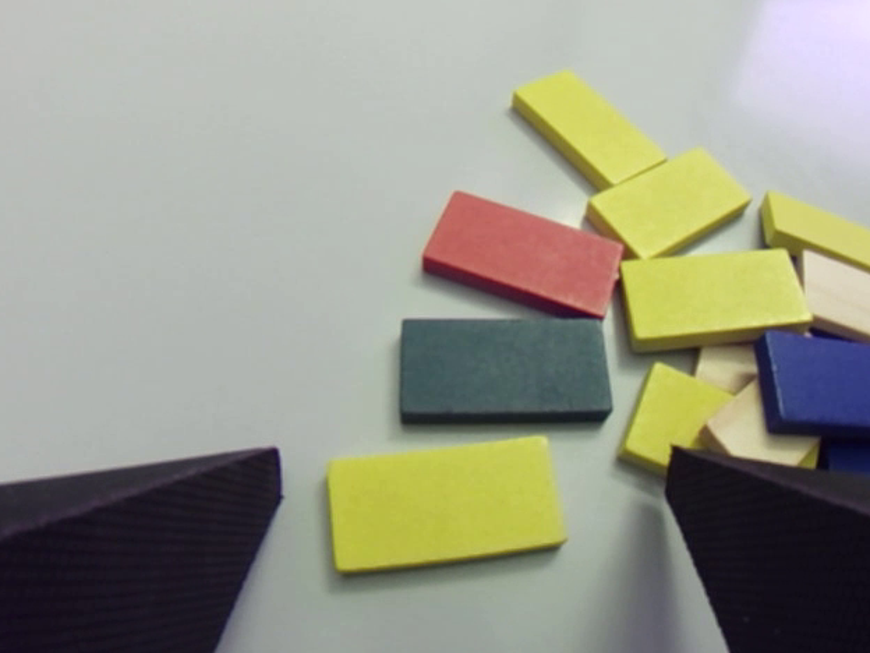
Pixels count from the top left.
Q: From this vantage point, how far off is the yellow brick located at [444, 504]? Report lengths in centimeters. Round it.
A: 11cm
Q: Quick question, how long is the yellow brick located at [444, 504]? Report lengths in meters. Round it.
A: 0.04m
